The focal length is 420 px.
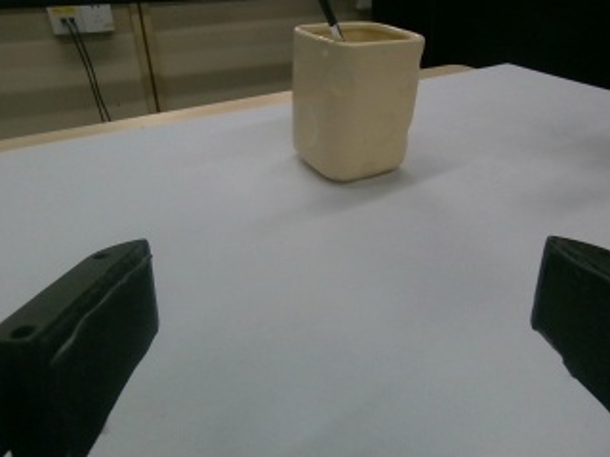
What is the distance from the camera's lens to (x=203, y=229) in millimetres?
285

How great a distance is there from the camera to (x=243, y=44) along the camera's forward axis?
154.1cm

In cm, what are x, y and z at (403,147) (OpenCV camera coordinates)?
(8.2, -6.7, 34.4)

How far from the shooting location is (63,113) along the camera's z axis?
1.30m

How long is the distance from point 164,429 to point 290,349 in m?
0.07

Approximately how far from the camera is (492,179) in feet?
1.16

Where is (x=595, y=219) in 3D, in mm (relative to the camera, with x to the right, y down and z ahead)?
(216, -6, 306)

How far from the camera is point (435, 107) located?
19.67 inches

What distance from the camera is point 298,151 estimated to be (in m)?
0.36

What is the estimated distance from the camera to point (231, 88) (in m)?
1.60

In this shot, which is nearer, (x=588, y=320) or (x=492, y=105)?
(x=588, y=320)

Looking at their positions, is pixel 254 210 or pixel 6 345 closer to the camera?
pixel 6 345

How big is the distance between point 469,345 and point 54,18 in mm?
1407

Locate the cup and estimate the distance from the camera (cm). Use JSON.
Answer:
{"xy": [357, 101], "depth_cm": 29.6}

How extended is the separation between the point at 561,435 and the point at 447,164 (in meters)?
0.25

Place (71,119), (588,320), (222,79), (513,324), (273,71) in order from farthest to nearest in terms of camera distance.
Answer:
1. (273,71)
2. (222,79)
3. (71,119)
4. (513,324)
5. (588,320)

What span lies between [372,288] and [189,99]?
57.78 inches

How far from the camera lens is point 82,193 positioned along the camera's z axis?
320 mm
